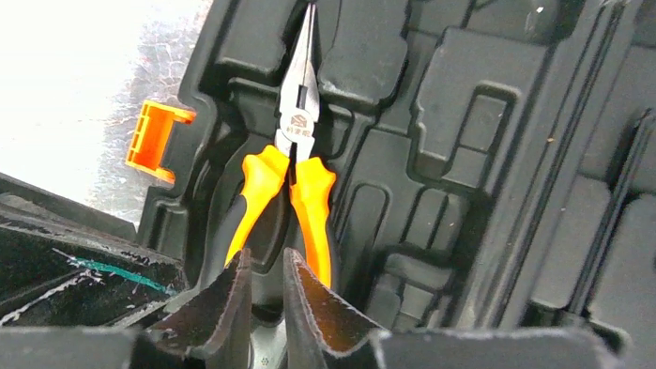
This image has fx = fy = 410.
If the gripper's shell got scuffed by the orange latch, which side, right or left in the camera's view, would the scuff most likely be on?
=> left
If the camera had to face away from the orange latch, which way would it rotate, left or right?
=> right
